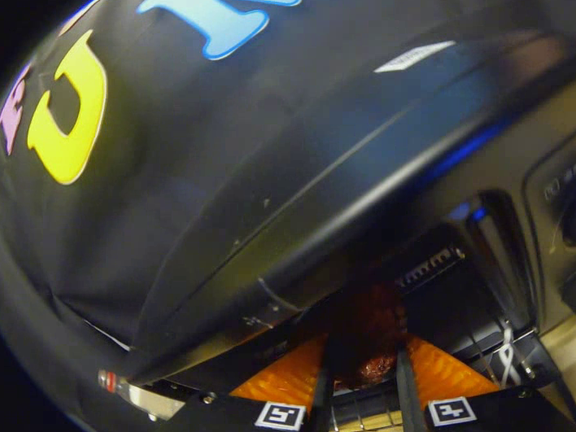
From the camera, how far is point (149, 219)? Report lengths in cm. Maybe 44.6 cm.
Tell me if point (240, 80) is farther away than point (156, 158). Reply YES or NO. NO
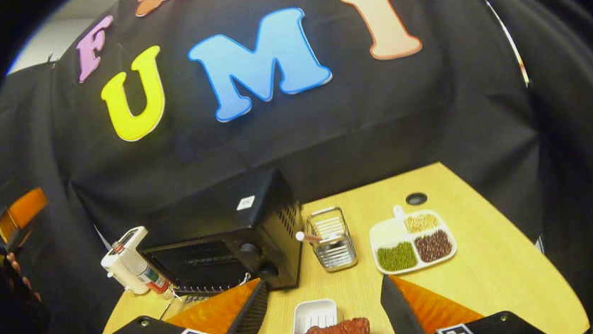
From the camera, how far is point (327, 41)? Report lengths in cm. Maybe 53.1 cm.
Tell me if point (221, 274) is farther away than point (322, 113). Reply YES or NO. NO
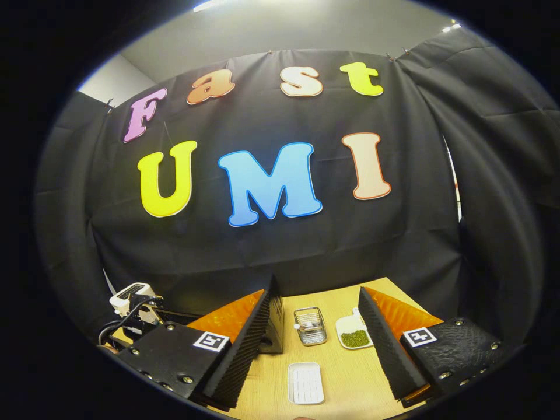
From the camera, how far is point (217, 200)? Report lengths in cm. Maybe 66.3 cm.
